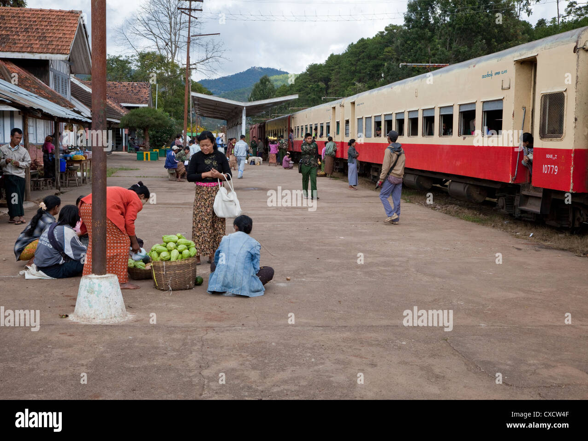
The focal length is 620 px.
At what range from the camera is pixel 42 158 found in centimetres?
2238

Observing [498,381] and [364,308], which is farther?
[364,308]

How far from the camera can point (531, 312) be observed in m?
6.07

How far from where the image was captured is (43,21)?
78.4ft

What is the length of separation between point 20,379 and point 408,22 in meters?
55.8

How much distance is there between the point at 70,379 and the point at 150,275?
320 cm

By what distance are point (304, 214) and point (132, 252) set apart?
21.5 ft

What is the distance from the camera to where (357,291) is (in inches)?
272

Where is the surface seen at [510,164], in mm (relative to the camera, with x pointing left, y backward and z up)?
(-3989, -11412, 1034)

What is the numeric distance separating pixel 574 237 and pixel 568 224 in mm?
517

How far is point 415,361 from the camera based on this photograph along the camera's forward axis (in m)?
4.66

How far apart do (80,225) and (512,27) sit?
4927cm

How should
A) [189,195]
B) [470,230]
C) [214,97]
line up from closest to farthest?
[470,230], [189,195], [214,97]

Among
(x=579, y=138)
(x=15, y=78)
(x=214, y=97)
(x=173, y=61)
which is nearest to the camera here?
(x=579, y=138)

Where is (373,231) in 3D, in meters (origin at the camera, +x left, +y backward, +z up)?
(-1.48, -11.43, -0.20)

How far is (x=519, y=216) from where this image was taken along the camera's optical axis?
1201 centimetres

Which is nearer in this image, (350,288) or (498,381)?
(498,381)

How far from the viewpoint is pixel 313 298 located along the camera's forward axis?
656 cm

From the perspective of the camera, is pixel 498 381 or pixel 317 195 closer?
pixel 498 381

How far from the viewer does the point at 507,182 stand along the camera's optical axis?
11693 mm

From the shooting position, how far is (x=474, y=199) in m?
13.8

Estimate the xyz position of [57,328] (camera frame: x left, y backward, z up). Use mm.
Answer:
(2009, -5251, -920)

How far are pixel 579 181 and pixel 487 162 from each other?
2942 millimetres
